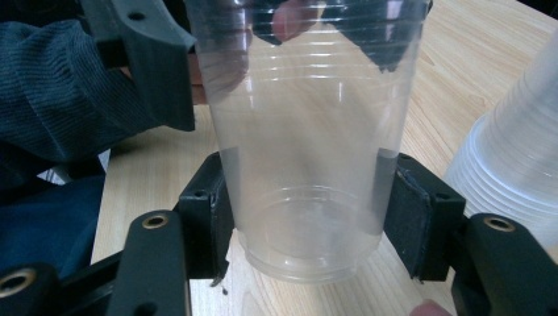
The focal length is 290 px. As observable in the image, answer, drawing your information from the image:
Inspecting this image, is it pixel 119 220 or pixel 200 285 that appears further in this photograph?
pixel 119 220

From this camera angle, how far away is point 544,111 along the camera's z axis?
11.8 centimetres

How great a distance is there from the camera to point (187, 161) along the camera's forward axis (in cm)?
30.1

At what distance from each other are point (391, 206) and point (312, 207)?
32 millimetres

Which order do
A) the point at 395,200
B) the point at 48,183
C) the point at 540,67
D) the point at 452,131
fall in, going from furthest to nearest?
the point at 48,183, the point at 452,131, the point at 540,67, the point at 395,200

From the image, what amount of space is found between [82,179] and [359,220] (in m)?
0.36

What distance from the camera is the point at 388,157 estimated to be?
7.5 centimetres

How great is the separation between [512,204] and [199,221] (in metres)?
0.16

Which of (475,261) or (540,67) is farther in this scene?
(540,67)

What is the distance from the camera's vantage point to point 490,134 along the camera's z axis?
0.15 m

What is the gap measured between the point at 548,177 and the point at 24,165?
409 mm

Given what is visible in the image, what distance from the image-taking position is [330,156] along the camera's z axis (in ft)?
0.22

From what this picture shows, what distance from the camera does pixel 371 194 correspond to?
0.08m

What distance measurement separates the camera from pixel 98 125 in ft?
0.79

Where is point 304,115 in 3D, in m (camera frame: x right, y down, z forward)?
(0.006, -0.009, 0.063)

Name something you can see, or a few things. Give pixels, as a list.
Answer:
- clear plastic cup [309, 132]

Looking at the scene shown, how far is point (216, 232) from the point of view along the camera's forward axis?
0.08 m

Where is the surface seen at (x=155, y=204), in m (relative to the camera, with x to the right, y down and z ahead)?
(-0.116, 0.045, 0.270)
